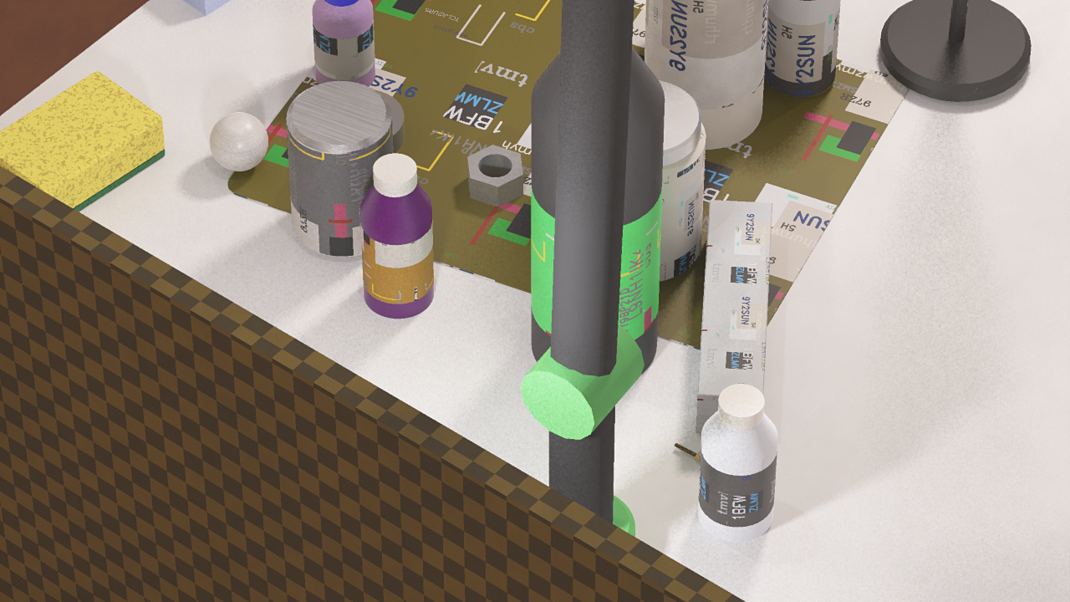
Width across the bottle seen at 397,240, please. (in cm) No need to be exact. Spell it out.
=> five centimetres
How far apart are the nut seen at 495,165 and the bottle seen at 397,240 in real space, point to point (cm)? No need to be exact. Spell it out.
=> seventeen centimetres
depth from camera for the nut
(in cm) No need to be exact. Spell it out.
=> three hundred one centimetres
